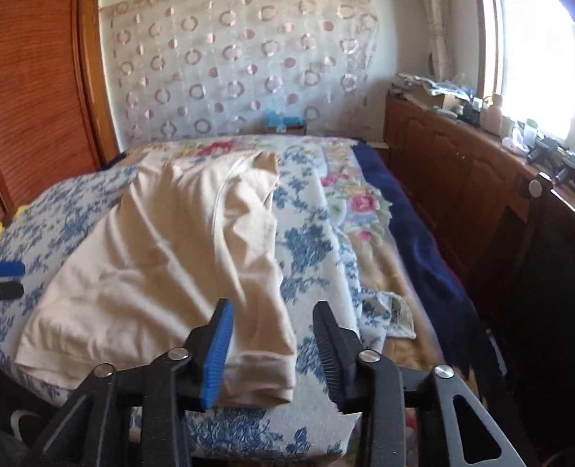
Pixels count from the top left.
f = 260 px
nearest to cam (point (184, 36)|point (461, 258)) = point (461, 258)
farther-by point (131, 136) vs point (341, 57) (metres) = 0.32
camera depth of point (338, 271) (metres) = 0.23
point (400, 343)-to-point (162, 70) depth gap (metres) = 1.21
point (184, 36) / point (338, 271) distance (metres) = 2.20
